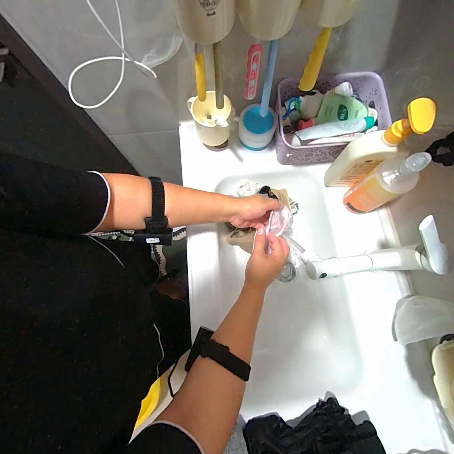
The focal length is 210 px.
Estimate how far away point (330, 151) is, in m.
0.434
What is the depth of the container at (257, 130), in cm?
50.3
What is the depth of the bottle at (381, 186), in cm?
40.7
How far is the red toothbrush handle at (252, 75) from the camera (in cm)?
30.1
